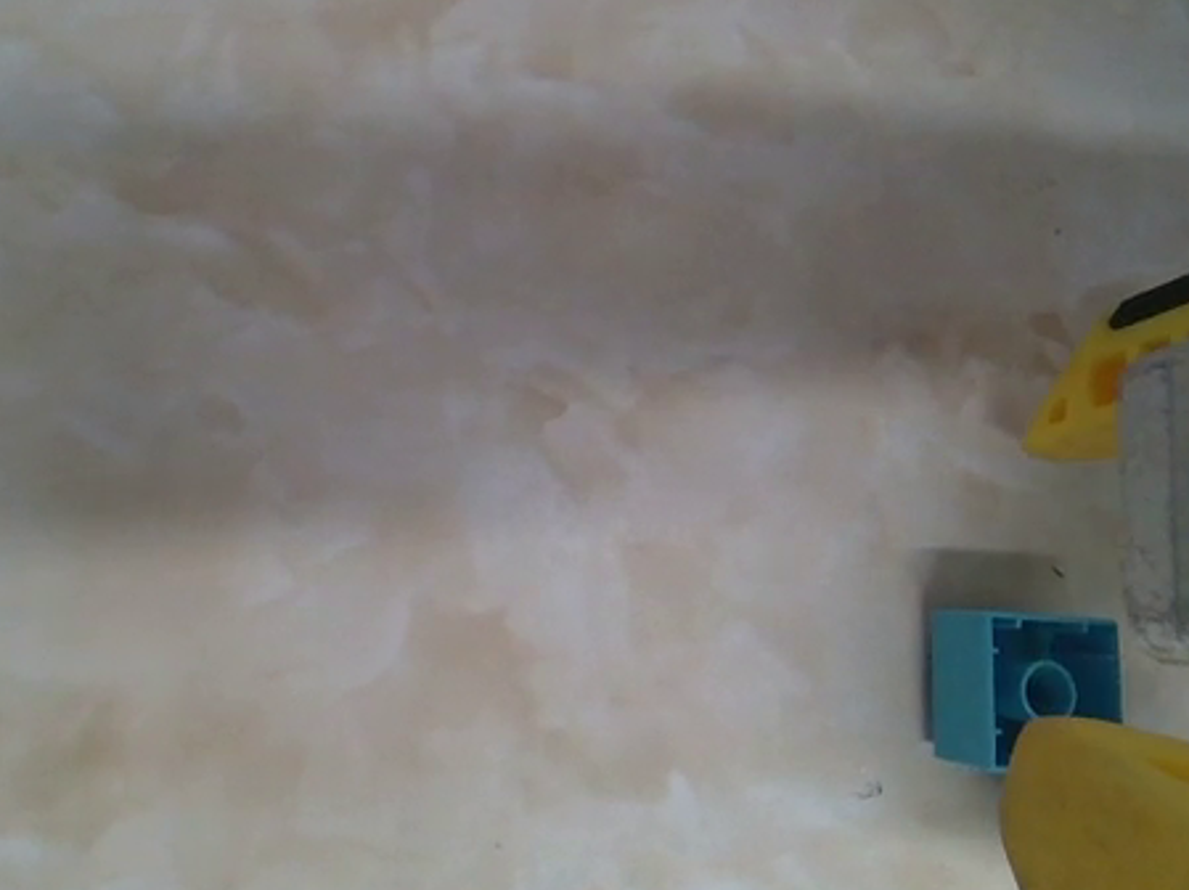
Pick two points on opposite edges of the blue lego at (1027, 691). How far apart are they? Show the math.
Actual size ≈ 3.7 cm
Endpoints: (933, 691), (1121, 691)
Size in pixels = 1121 - 933 = 188 px
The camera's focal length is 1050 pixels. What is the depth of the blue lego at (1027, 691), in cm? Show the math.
Distance = focal length × actual size / size in pixels = 1050 × 3.7 / 188 = 20.7 cm
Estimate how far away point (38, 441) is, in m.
0.206
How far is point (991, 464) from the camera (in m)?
0.246
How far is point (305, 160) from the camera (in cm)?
22.8
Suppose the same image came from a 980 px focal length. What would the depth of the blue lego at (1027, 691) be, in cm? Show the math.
Distance = focal length × actual size / size in pixels = 980 × 3.7 / 188 = 19.3 cm
